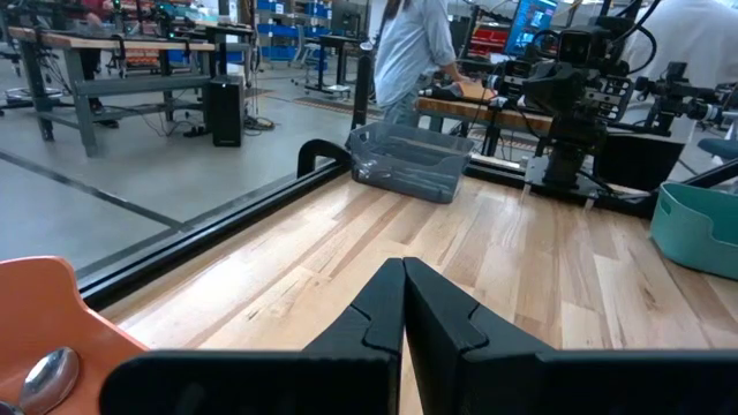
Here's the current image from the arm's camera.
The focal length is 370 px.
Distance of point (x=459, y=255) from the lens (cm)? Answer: ~45.8 cm
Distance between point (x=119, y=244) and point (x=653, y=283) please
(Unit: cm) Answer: ~218.2 cm
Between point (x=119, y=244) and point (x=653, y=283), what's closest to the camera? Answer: point (x=653, y=283)
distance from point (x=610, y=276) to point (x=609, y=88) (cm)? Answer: ~23.9 cm
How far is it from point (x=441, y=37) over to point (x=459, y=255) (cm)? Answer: ~141.1 cm
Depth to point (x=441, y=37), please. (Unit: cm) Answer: ~160.3 cm
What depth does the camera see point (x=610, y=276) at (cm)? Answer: ~45.2 cm
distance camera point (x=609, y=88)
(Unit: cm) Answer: ~47.7 cm
